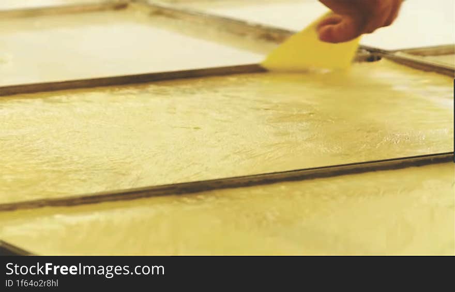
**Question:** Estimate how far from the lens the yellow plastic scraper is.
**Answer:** 1.179 metres

